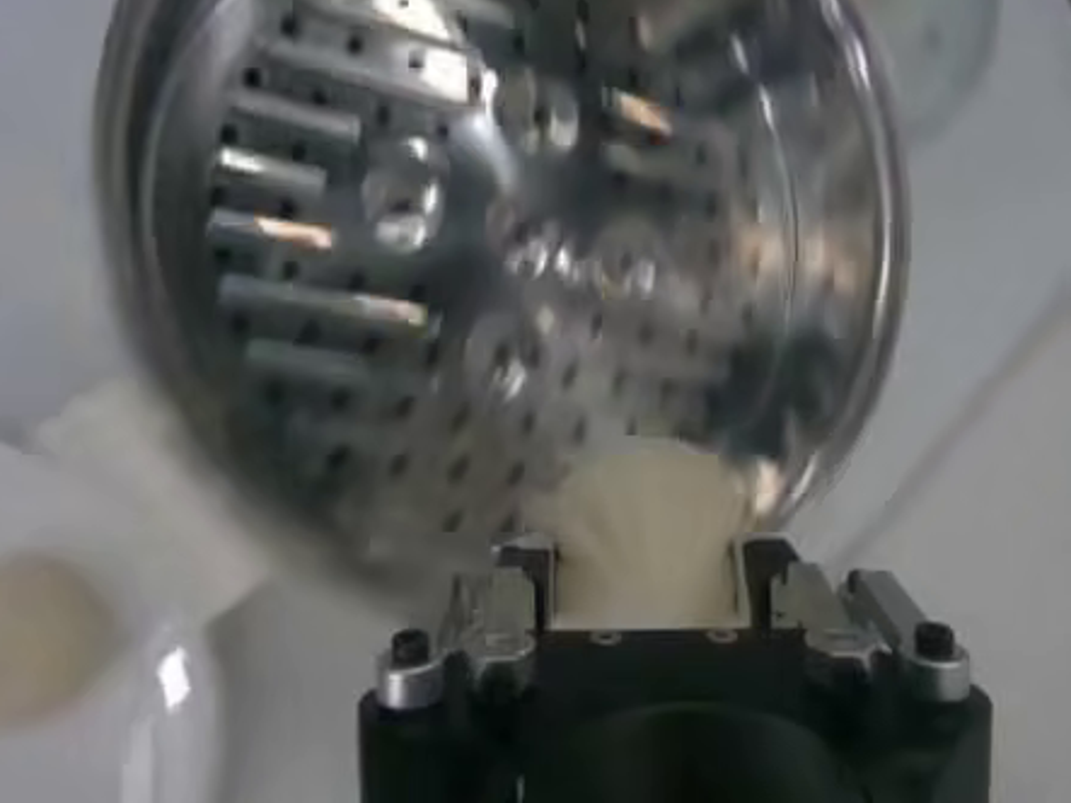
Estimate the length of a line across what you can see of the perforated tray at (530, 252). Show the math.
True size ≈ 29.8 cm
Edges: (110, 249), (907, 249)
Apparent size = 907 - 110 = 797 px
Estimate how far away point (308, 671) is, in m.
0.432
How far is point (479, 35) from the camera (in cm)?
33.8
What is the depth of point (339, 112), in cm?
31.7
